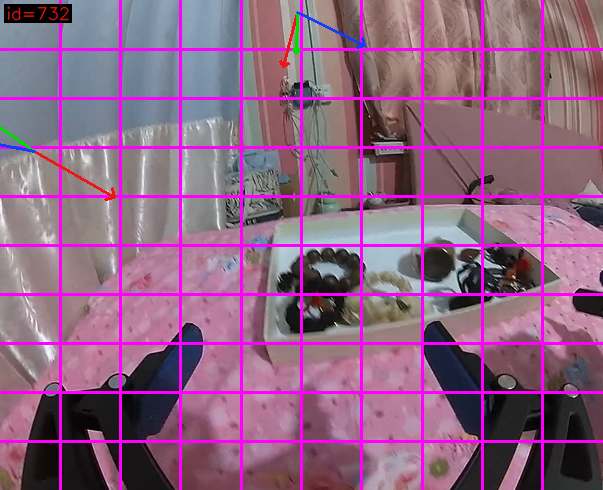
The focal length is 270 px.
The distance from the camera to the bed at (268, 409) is 17.3 centimetres.
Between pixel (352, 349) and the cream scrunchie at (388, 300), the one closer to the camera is pixel (352, 349).
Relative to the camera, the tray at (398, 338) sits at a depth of 20.5 centimetres.
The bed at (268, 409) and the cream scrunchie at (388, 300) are 14.6 centimetres apart.
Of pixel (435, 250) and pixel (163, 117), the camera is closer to pixel (435, 250).
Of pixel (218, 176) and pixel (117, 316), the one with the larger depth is pixel (218, 176).
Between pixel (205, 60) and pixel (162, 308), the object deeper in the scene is pixel (205, 60).
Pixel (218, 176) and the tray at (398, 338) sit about 62.7 centimetres from each other.
